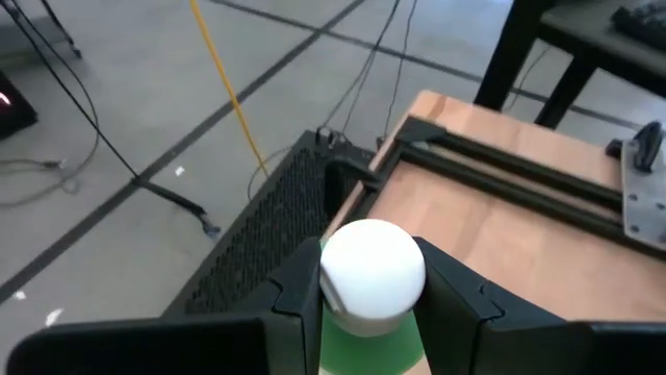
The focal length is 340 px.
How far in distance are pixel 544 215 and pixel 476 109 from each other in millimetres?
188

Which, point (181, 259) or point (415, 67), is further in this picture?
point (415, 67)

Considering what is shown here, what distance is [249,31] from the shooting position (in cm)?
228.7

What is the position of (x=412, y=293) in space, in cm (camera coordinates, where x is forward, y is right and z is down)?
(8.4, 1.9, 2.6)

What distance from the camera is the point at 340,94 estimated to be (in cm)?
186.8

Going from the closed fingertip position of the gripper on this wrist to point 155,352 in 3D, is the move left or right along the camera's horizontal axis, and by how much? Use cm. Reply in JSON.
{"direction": "left", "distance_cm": 3.0}

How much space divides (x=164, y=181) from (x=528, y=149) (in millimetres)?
1404

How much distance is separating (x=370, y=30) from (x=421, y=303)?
2.51 meters

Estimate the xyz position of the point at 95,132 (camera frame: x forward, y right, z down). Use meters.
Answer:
(1.611, -1.161, -0.280)

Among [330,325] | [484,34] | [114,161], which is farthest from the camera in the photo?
[484,34]

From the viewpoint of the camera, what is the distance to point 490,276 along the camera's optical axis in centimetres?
36.2

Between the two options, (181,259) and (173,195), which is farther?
(173,195)

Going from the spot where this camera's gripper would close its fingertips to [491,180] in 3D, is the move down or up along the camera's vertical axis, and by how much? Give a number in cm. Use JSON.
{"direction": "up", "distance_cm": 3.2}

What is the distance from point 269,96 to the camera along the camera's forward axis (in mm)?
1850

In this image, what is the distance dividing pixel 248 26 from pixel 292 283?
2603 mm

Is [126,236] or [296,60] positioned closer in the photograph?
[126,236]

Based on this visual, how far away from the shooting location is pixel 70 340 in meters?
0.04

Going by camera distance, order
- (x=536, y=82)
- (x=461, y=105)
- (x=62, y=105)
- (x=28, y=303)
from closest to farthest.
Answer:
1. (x=461, y=105)
2. (x=28, y=303)
3. (x=62, y=105)
4. (x=536, y=82)

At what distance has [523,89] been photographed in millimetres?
1950

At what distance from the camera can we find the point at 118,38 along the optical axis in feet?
7.16

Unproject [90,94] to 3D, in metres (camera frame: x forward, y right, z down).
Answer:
(1.811, -1.335, -0.524)

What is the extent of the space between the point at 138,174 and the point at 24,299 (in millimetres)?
585

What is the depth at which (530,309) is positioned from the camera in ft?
0.20

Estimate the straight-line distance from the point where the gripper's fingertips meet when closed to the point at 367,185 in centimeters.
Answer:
30.9

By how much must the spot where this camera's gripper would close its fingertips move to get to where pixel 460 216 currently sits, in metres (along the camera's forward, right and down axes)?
(0.300, 0.142, 0.012)

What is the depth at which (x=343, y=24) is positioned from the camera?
2.37m

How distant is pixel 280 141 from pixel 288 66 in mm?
650
